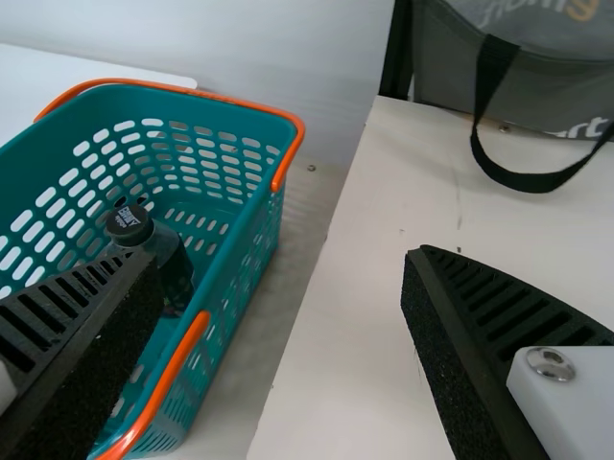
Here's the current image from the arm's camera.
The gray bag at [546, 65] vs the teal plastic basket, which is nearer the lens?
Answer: the gray bag
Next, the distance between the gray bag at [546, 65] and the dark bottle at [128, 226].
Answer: 37.4 centimeters
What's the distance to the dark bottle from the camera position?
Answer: 34.4 centimeters
